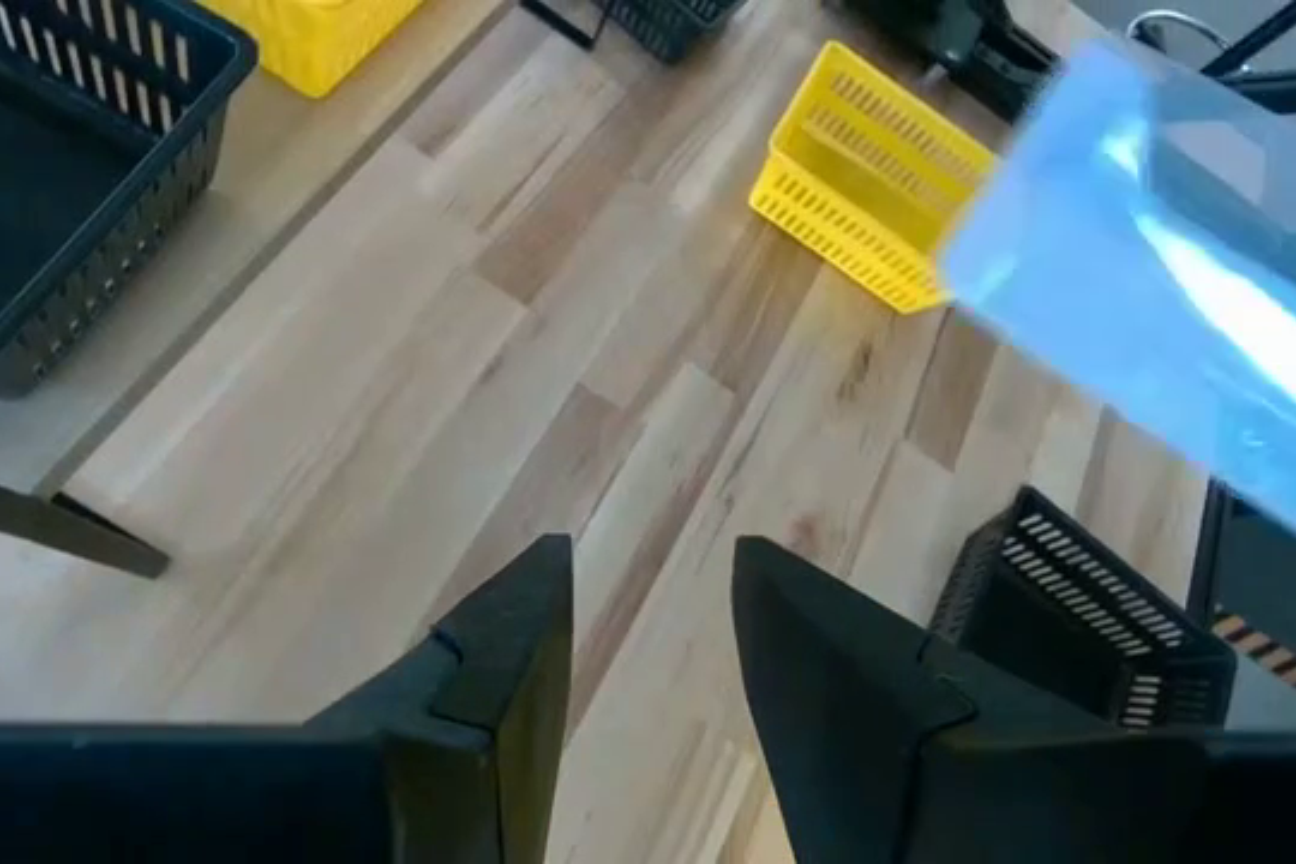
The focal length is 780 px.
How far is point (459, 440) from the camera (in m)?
0.391
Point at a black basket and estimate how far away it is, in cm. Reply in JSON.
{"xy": [1052, 610], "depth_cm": 46.3}
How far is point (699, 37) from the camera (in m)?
0.490
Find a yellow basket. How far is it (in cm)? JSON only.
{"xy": [874, 169], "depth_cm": 53.0}
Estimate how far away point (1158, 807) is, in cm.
3.9
